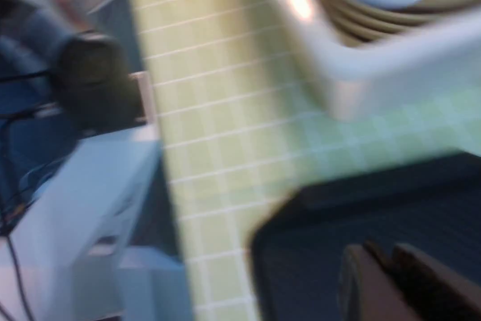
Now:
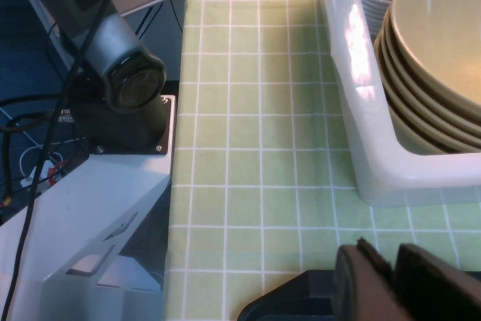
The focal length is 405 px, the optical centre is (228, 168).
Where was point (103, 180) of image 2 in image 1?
[99, 160]
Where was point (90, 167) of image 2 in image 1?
[86, 150]
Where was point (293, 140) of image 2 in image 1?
[263, 82]
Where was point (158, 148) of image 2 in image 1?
[138, 119]
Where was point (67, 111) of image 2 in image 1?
[50, 104]
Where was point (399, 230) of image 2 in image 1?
[378, 139]
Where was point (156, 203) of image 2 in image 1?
[154, 172]
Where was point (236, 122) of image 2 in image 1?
[208, 79]
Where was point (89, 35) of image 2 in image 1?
moved
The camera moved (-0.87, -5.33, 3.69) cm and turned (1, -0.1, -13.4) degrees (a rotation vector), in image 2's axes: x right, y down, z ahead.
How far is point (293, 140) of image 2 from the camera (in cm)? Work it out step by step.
In image 1: (263, 82)
Lens distortion: small
Without the rotation = (263, 82) rotated by (-1, 0.1, 13.4) degrees = (282, 100)
Shift in y = 100 - 140 = -40 px
Pixels from centre = 100 - 168 = -68 px
Depth = (focal length * move down - pixels from centre * move ahead) / shift = (405 * (-5.33) - (-68) * 3.69) / (-40) = (-2158.65 - (-250.92)) / (-40) = -1907.73 / (-40) = 47.7 cm
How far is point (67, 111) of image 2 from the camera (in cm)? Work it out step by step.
In image 1: (50, 104)
Lens distortion: small
Without the rotation = (50, 104) rotated by (-1, 0.1, 13.4) degrees = (70, 72)
Shift in y = 72 - 111 = -39 px
Pixels from centre = 72 - 168 = -96 px
Depth = (focal length * move down - pixels from centre * move ahead) / shift = (405 * (-5.33) - (-96) * 3.69) / (-39) = (-2158.65 - (-354.24)) / (-39) = -1804.41 / (-39) = 46.3 cm
